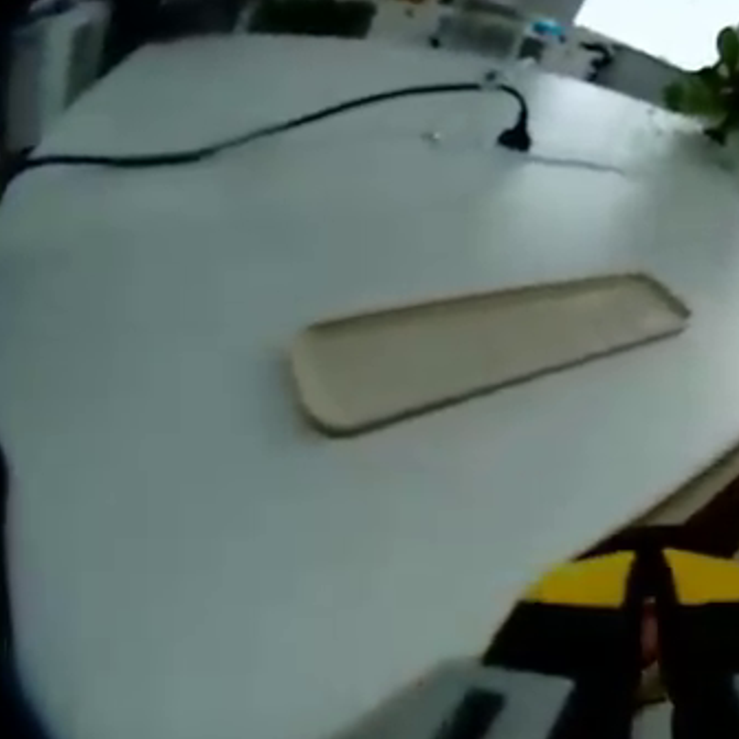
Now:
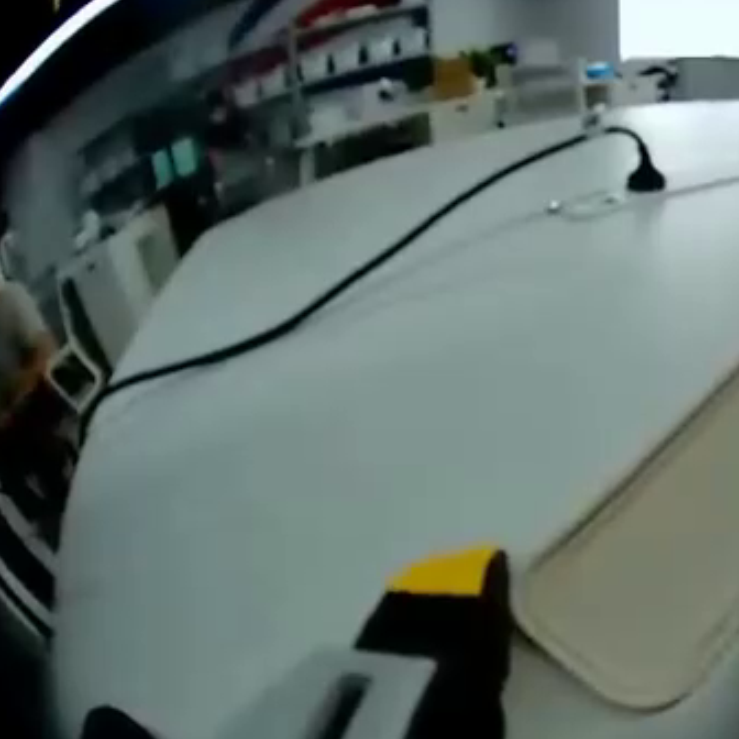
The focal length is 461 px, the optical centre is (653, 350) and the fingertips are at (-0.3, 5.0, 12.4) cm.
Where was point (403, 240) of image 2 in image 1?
[302, 119]
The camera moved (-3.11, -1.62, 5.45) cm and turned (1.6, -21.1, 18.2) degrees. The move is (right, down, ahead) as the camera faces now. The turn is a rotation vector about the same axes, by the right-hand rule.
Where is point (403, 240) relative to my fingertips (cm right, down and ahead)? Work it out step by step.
In image 1: (302, 119)
Lens distortion: too large to triangulate
Depth by eye ~ 26.5 cm
Right of the camera ~ -16.4 cm
Down from the camera ~ -7.2 cm
Offset = (right, down, depth) - fingertips = (-16.4, -7.2, 26.5) - (-0.3, 5.0, 12.4) = (-16.1, -12.2, 14.1) cm
Is that point where the fingertips would close? no
